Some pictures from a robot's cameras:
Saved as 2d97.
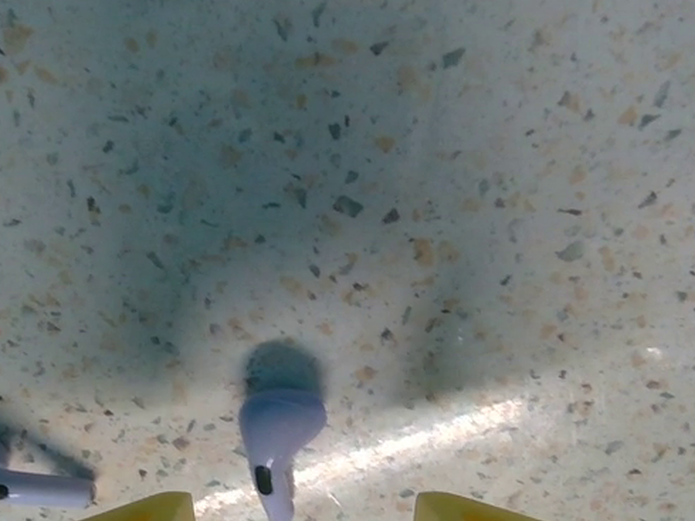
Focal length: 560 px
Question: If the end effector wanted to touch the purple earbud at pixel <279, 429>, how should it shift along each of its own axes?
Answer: Left: 4 mm, up: 10 mm, forward: 11 mm

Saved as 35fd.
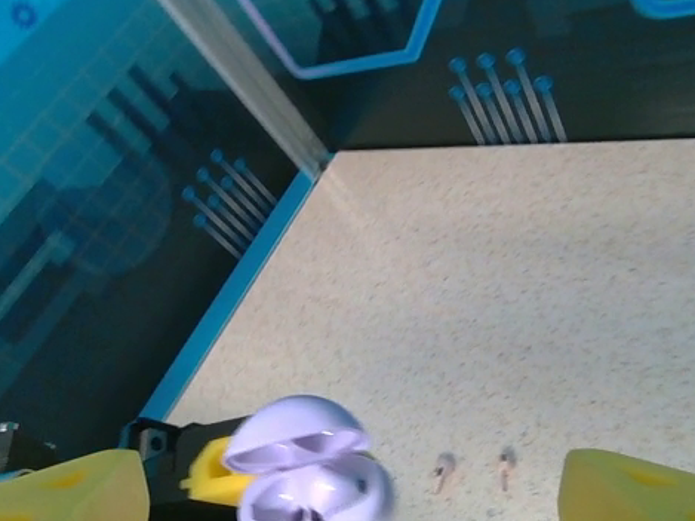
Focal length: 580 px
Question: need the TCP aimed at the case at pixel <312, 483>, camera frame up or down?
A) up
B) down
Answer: B

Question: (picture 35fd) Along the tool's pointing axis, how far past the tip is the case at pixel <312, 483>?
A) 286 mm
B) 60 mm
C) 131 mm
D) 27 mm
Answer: B

